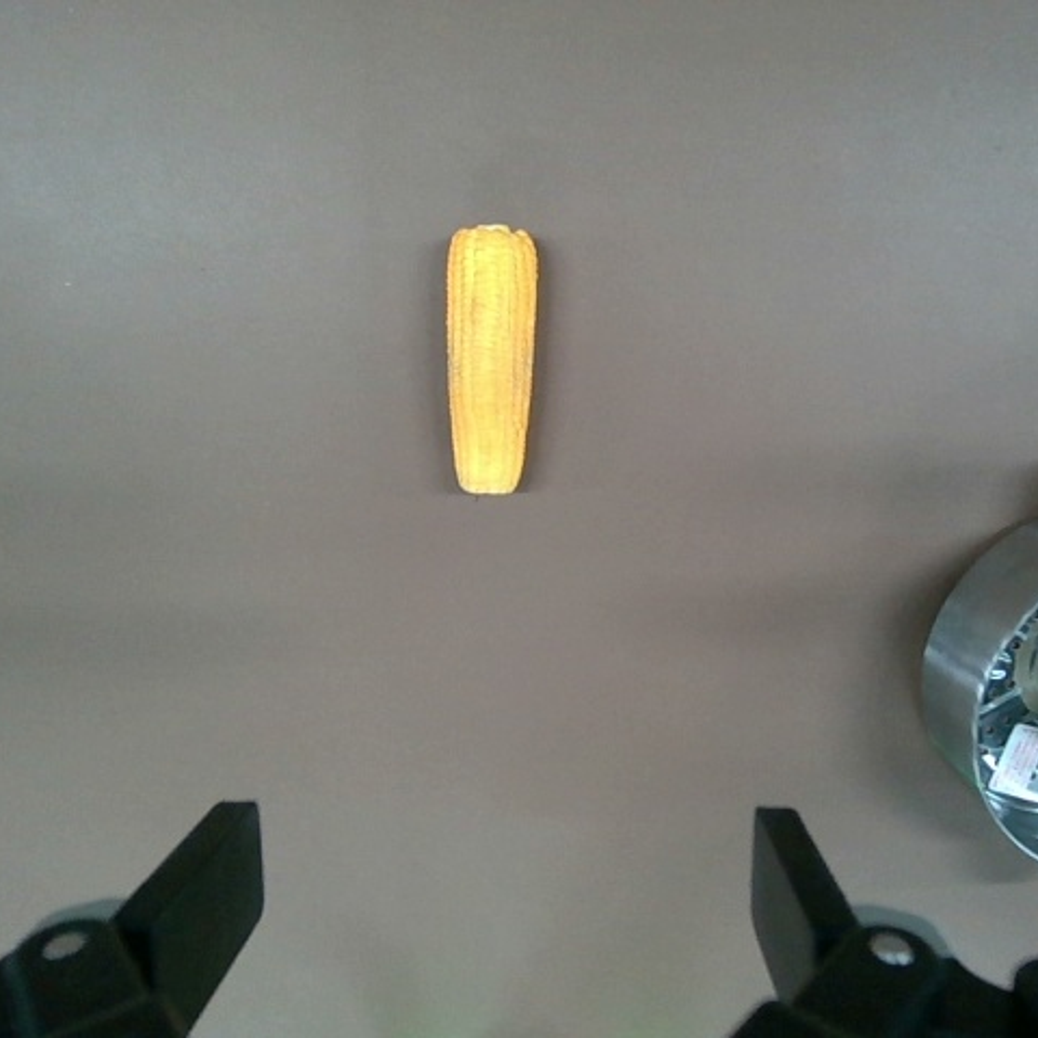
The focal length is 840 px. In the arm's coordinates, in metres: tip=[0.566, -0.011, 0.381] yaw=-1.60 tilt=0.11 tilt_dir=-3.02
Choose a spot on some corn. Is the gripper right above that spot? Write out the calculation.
Corn: at (489, 323)
Spot straight below the gripper: (536, 479)
Gap right in the picture ≈ -0.024 m
Gap up in the picture ≈ 0.098 m
Picture right, in the arm's axes = (cos(yaw), sin(yaw)) = (cos(-1.60), sin(-1.60)) = (-0.029, -1.000)
Picture up, in the arm's axes = (-sin(yaw), cos(yaw)) = (1.000, -0.029)
Move = gap right × picture right + gap up × picture up = -0.024 × (-0.029, -1.000) + 0.098 × (1.000, -0.029) = (0.099, 0.021) m
Goal = tip + move = (0.566, -0.011) + (0.099, 0.021) = (0.665, 0.010) m
Length of the move = √(0.099² + 0.021²) = 0.101 m
Lined up (within 0.02 m)? 0.101 ≥ 0.02, so no
